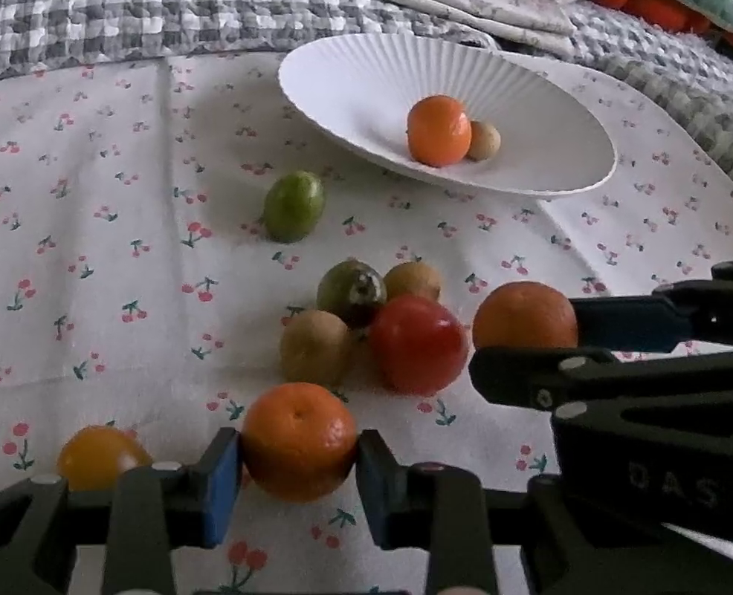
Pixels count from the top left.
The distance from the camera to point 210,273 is 24 cm.
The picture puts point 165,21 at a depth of 39 cm.
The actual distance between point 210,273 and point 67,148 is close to 15 cm.
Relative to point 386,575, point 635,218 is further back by 18 cm.
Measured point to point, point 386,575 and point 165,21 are 42 cm apart.
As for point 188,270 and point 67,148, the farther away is point 67,148.
